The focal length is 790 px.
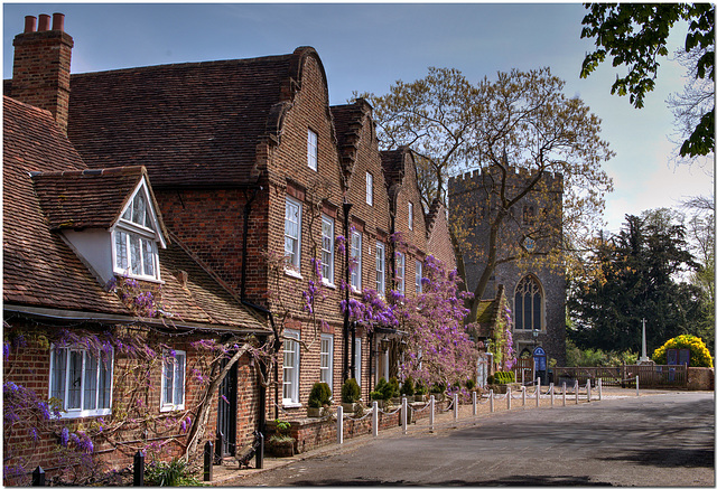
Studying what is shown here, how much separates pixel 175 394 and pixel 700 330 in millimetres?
56023

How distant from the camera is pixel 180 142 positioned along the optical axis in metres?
19.3

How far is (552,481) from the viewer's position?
40.8 ft

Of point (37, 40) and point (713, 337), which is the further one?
point (713, 337)

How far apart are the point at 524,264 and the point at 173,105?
81.2 feet

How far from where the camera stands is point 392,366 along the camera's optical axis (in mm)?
27531

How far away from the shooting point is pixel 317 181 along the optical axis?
20922 mm

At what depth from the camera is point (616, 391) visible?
4766cm

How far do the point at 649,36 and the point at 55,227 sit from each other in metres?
10.3

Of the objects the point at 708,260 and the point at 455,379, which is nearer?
the point at 455,379

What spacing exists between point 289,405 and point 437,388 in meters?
12.7

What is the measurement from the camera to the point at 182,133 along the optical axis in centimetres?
1961

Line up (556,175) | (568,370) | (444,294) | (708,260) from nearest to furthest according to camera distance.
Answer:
(444,294) < (556,175) < (568,370) < (708,260)

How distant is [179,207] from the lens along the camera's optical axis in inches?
722

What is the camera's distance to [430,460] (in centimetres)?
1548

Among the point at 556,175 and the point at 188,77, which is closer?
the point at 188,77

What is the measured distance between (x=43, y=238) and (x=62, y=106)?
6.25 metres

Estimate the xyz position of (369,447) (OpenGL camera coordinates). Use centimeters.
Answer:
(24, -467, -1817)

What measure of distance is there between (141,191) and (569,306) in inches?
2222

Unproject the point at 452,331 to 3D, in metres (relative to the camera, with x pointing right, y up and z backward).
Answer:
(3.63, -3.39, -30.61)

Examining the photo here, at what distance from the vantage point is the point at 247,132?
1906cm

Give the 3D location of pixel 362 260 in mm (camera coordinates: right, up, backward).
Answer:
(121, -486, -24469)

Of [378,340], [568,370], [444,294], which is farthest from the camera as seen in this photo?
[568,370]
